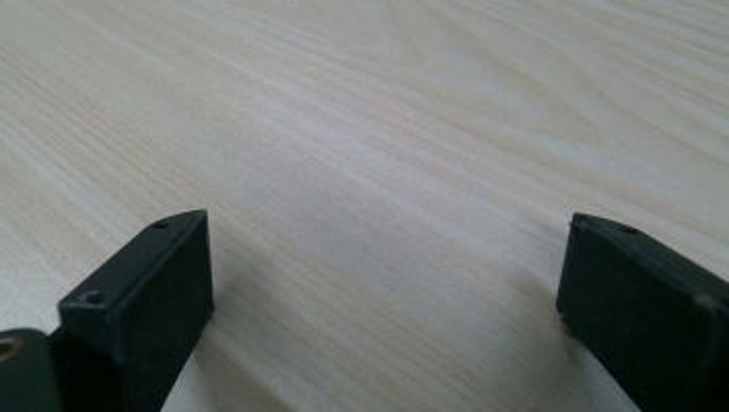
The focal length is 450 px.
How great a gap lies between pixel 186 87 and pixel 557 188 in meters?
0.11

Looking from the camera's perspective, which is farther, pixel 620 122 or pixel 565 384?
pixel 620 122

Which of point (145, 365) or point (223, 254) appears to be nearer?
point (145, 365)

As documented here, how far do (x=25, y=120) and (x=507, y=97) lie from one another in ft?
0.46

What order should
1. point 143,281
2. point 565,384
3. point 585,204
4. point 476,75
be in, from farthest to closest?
point 476,75 > point 585,204 > point 565,384 > point 143,281

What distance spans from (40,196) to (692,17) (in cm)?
20.8

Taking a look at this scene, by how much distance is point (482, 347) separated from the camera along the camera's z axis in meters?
0.10

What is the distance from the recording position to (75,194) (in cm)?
11.1

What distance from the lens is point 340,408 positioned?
0.09m

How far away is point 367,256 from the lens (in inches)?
4.22

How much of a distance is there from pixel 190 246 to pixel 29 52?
112 mm

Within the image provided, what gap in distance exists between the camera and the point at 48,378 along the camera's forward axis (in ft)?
0.15

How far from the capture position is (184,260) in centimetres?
7.3

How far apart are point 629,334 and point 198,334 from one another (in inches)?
3.12

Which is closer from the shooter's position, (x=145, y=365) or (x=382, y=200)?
(x=145, y=365)

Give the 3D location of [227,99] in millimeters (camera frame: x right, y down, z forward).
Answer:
(-40, -31, 129)

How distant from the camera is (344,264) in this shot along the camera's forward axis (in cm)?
10.6

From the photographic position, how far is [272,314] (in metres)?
0.10

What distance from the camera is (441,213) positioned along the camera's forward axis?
0.373 feet

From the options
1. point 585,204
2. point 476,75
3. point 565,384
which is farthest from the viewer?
point 476,75

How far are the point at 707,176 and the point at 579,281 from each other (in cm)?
6.9

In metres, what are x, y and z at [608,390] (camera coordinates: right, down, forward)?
(0.050, 0.038, 0.095)

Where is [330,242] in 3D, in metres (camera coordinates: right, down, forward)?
(-0.008, 0.009, 0.108)
